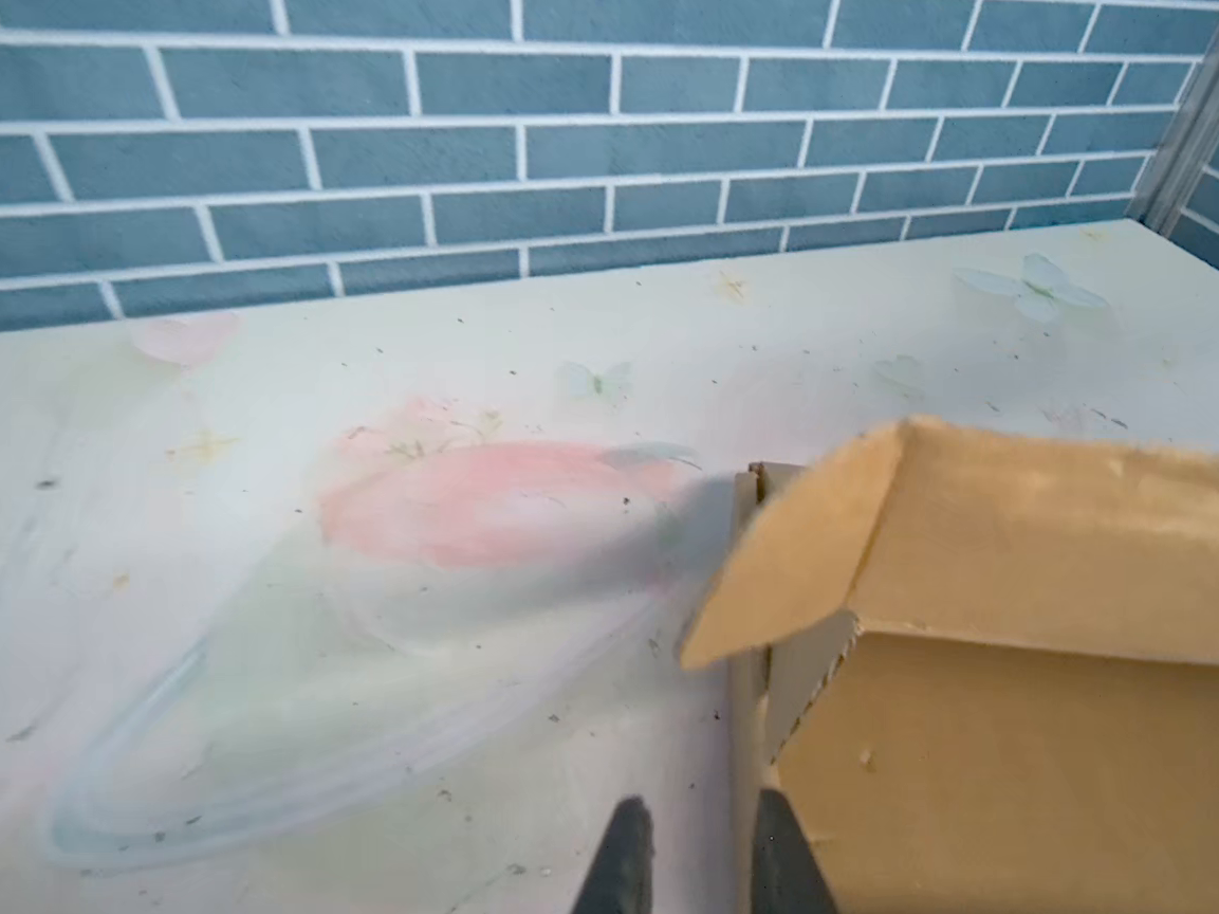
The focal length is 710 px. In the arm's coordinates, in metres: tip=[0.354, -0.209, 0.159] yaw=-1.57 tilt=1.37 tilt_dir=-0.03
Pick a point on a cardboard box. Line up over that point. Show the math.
Cardboard box: at (1127, 787)
Where the gripper would land: below the image
Offset right in the image: about 0.182 m
Offset up in the image: about 0.081 m
Image right, in the arm's axes = (cos(yaw), sin(yaw)) = (cos(-1.57), sin(-1.57)) = (0.001, -1.000)
Image up, in the arm's axes = (-sin(yaw), cos(yaw)) = (1.000, 0.001)
Move = offset right * image right + offset up * image up = 0.182 * (0.001, -1.000) + 0.081 * (1.000, 0.001) = (0.081, -0.182) m
Target = tip + move = (0.354, -0.209) + (0.081, -0.182) = (0.435, -0.391) m
Length of the move = sqrt(0.081^2 + (-0.182)^2) = 0.199 m
Lined up before moving (within 0.02 m)? 0.199 >= 0.02, so no
